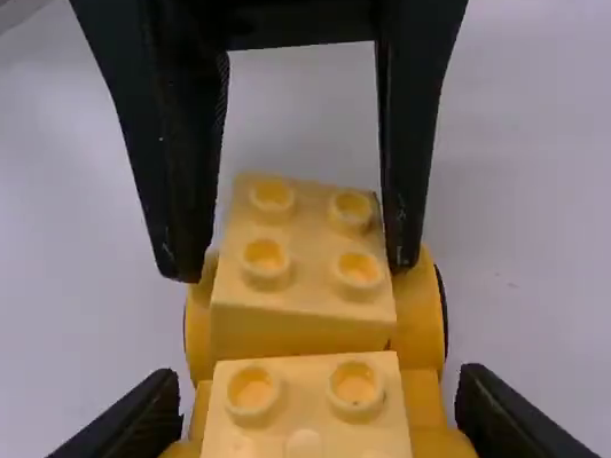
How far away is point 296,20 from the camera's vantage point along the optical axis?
0.420 feet

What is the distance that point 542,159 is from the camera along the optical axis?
170 mm

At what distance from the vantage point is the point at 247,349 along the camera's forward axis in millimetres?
81

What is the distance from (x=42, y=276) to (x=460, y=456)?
14.6 cm

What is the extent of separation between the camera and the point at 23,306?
14.9 cm

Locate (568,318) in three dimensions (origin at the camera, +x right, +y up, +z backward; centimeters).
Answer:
(7.2, -2.5, -12.0)

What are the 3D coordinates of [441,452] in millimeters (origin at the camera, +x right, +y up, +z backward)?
(23, -37, -73)

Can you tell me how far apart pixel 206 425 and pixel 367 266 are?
3.8 cm

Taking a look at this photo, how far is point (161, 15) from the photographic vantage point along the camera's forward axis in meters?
0.083

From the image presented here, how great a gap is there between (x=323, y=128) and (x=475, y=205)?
80 millimetres

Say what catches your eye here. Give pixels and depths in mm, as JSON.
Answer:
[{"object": "studded block", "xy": [305, 418], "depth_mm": 69}]

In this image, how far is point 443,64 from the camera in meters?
0.077

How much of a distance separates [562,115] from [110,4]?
184 mm

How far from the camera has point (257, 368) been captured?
74mm

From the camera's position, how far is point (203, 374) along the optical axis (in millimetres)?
95

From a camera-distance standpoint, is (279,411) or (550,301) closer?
(279,411)

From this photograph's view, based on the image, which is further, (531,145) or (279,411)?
(531,145)

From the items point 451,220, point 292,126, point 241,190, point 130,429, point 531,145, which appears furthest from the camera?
point 292,126
